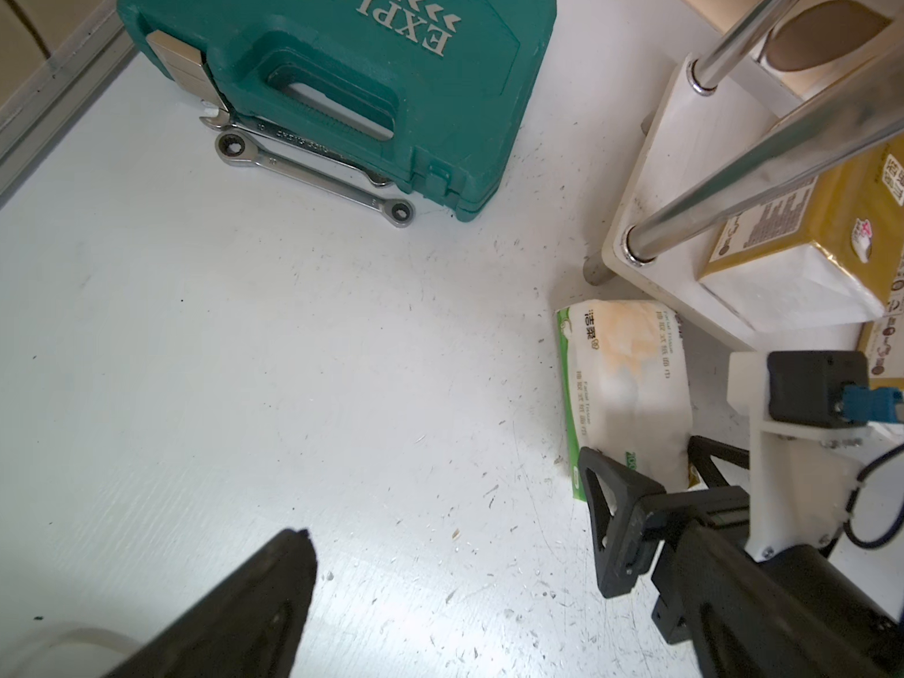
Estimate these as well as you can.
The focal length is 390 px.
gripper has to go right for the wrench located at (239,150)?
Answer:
no
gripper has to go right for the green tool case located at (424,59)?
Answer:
no
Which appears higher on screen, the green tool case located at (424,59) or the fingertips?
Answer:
The green tool case located at (424,59) is higher in the picture.
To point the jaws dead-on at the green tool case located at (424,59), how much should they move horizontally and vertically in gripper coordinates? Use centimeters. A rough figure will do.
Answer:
Move 5 centimeters to the left and 12 centimeters up.
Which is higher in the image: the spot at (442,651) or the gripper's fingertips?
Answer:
The gripper's fingertips are higher in the image.
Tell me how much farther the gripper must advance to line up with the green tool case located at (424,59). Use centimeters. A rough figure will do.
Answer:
Looks like 25 centimeters.
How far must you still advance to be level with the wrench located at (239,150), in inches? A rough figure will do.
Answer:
The wrench located at (239,150) is 9 inches ahead.
